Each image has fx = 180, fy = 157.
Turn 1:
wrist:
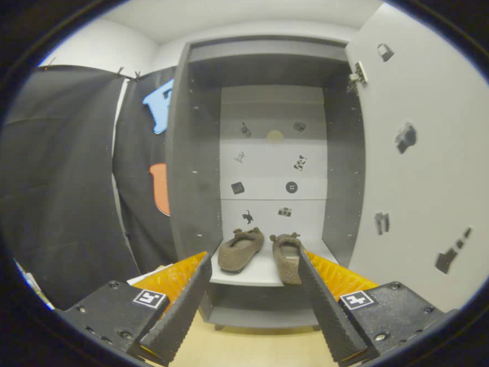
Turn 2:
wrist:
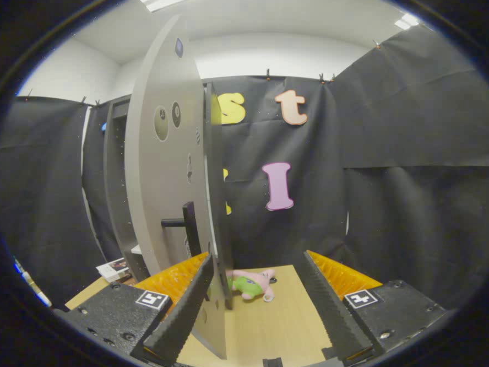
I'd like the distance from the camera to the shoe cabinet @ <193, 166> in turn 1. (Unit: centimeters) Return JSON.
{"estimate_cm": 37.8}

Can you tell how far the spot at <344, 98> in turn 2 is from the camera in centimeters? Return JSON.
{"estimate_cm": 81.5}

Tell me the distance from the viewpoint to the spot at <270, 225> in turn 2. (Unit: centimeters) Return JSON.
{"estimate_cm": 101.3}

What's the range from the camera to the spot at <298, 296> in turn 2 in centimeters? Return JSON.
{"estimate_cm": 60.4}

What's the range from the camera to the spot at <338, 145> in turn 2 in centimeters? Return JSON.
{"estimate_cm": 94.9}

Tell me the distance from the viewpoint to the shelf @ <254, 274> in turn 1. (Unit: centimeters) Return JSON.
{"estimate_cm": 35.0}

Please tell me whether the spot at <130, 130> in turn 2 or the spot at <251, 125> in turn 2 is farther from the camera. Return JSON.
{"estimate": "spot at <251, 125> in turn 2"}

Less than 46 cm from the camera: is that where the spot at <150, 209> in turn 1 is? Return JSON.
{"estimate": false}

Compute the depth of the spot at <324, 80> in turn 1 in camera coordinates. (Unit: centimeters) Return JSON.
{"estimate_cm": 40.8}

